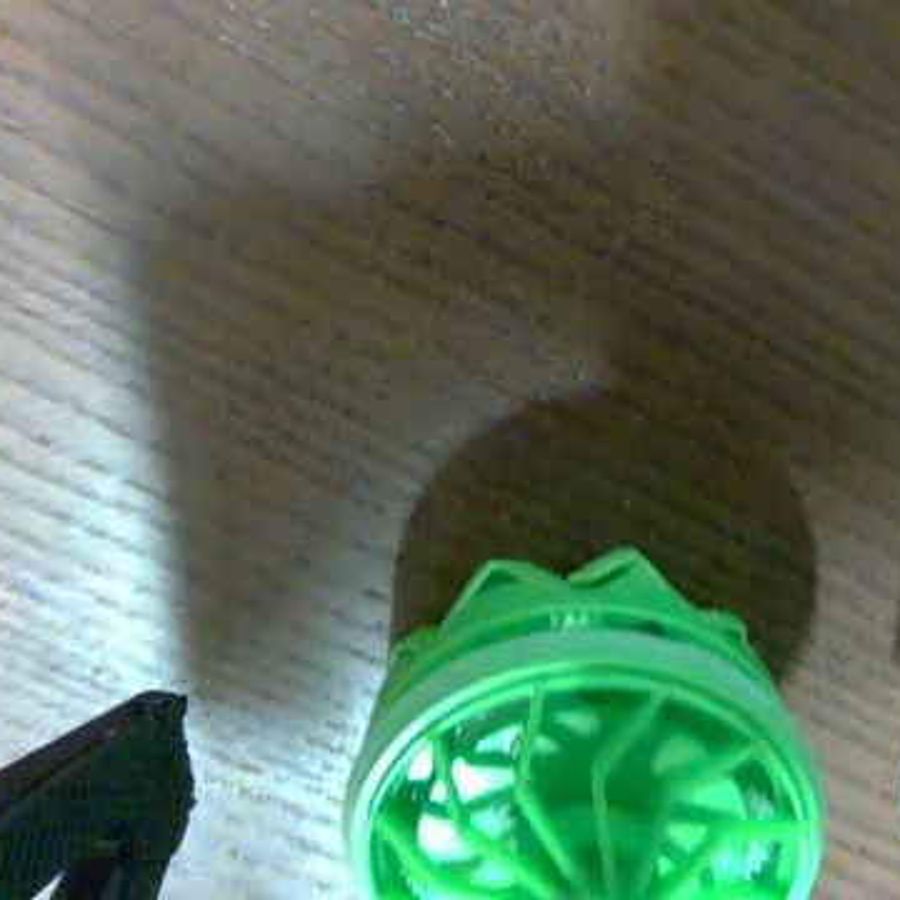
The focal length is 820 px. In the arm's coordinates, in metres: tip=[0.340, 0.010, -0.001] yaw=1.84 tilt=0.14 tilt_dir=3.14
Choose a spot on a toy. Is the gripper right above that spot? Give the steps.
Toy: pixel (583, 748)
Going straight down, the gripper lands at: (526, 739)
Error right in the image ≈ 0.006 m
Error up in the image ≈ 0.009 m
Image right, in the arm's axes = (cos(yaw), sin(yaw)) = (cos(1.84), sin(1.84)) = (-0.266, 0.964)
Image up, in the arm's axes = (-sin(yaw), cos(yaw)) = (-0.964, -0.266)
Move = error right × image right + error up × image up = 0.006 × (-0.266, 0.964) + 0.009 × (-0.964, -0.266) = (-0.010, 0.003) m
Target = tip + move = (0.340, 0.010) + (-0.010, 0.003) = (0.330, 0.013) m
Length of the move = √((-0.010)² + 0.003²) = 0.010 m
Lined up (within 0.02 m)? 0.010 < 0.02, so yes
